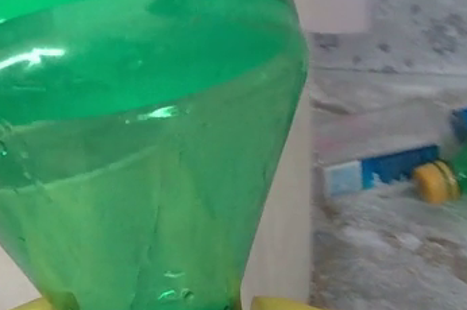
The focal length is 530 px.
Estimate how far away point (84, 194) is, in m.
0.067
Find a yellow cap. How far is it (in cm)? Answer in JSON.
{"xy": [435, 179], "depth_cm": 39.0}
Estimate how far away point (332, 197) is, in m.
0.451
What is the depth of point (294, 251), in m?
0.300
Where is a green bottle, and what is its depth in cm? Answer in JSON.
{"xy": [105, 54], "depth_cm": 6.4}
